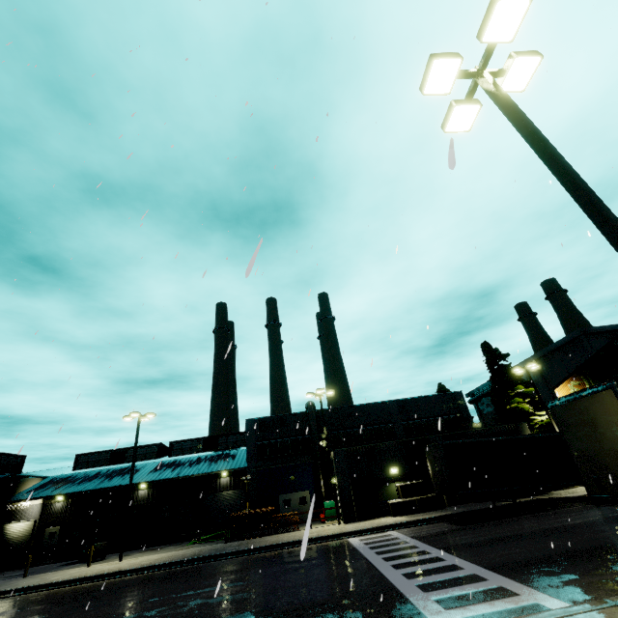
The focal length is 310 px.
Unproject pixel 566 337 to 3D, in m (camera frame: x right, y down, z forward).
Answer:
(35.13, 3.89, 42.19)

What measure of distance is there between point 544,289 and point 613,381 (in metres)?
55.9

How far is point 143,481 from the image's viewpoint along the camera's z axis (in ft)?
104

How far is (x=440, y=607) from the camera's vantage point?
7.32 metres

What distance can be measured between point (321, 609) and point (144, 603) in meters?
7.80

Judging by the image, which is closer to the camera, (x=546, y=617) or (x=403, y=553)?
(x=546, y=617)

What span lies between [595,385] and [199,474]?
1334 inches

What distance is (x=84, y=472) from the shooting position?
36.8 metres

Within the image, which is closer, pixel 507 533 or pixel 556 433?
pixel 507 533

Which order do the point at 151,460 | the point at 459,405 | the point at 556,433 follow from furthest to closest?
1. the point at 151,460
2. the point at 459,405
3. the point at 556,433

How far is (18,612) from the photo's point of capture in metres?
13.0

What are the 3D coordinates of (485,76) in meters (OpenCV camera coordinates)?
(3.68, -4.85, 6.45)

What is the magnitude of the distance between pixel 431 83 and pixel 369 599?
13040 mm

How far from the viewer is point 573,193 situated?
4820mm

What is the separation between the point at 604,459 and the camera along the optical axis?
8688 mm

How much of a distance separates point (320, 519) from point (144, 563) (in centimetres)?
1176

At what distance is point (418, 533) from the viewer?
652 inches

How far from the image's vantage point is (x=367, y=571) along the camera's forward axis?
36.7 feet

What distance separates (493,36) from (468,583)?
13188 mm

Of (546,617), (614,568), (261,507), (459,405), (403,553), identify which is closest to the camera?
(546,617)

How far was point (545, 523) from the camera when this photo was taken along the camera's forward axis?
14.2 metres

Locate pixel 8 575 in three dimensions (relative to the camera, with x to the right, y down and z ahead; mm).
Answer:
(-24366, 21550, 25031)

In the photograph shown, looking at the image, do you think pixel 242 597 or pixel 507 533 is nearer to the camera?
pixel 242 597
